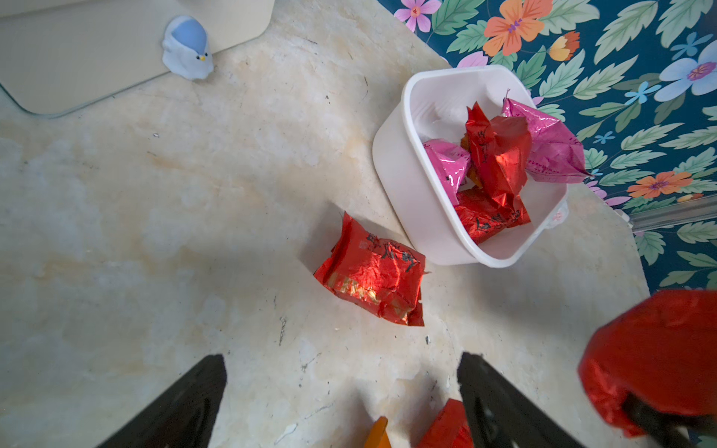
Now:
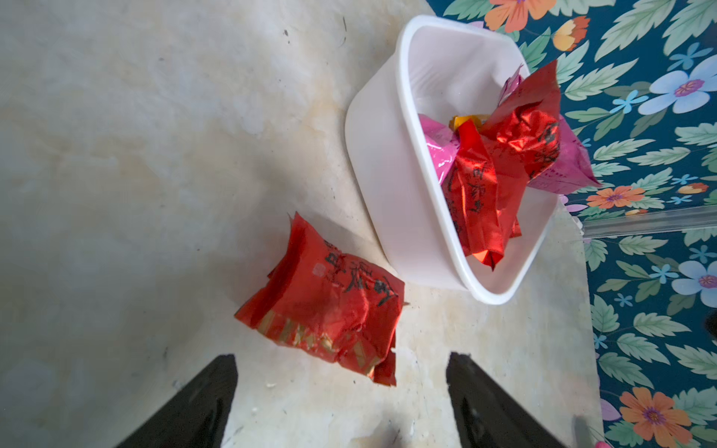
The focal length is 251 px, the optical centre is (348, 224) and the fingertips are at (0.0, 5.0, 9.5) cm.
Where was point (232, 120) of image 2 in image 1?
[300, 158]
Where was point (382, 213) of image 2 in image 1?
[405, 211]
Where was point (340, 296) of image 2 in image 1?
[378, 261]
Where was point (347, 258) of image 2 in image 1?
[381, 240]
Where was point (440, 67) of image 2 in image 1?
[441, 99]
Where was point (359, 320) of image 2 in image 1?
[393, 282]
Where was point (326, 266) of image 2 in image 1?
[367, 242]
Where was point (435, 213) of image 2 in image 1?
[440, 204]
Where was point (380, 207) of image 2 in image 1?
[403, 207]
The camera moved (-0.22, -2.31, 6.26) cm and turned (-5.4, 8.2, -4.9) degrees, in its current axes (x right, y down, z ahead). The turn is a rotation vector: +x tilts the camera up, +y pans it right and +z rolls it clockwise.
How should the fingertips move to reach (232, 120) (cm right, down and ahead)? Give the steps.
In image 1: (300, 158)
Lens distortion: small
With the camera's turn undone = (300, 158) rotated by (5.4, -8.2, 4.9) degrees = (267, 123)
Parallax in x = 267 − 232 = 35 px
Pixels from centre = 267 − 348 = -81 px
Depth = (focal length × move right − pixels from centre × move ahead) / parallax = (251 × (-0.22) − (-81) × 6.26) / 35 = (-55.22 − (-507.06)) / 35 = 451.84 / 35 = 12.9 cm
Right of the camera ≈ -6.0 cm
Down from the camera ≈ -5.0 cm
From the fingertips = (right, down, depth) − fingertips = (-6.0, -5.0, 12.9) − (0.0, 5.0, 9.5) = (-6.0, -10.0, 3.4) cm
Between the fingers? no
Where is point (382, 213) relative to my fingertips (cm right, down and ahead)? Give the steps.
In image 1: (405, 211)
Lens distortion: small
With the camera's turn undone = (405, 211) rotated by (5.4, -8.2, 4.9) degrees = (370, 191)
Parallax in y = 191 − 213 = -22 px
Pixels from centre = 191 − 224 = -33 px
Depth = (focal length × move down − pixels from centre × move ahead) / parallax = (251 × (-2.31) − (-33) × 6.26) / (-22) = (-579.81 − (-206.58)) / (-22) = -373.23 / (-22) = 17.0 cm
Right of the camera = (x − centre x) × depth / focal length = (382 − 348) × 17.0 / 251 = 2.3 cm
Down from the camera = (y − centre y) × depth / focal length = (213 − 224) × 17.0 / 251 = -0.7 cm
From the fingertips = (right, down, depth) − fingertips = (2.3, -0.7, 17.0) − (0.0, 5.0, 9.5) = (2.3, -5.7, 7.5) cm
Between the fingers? no
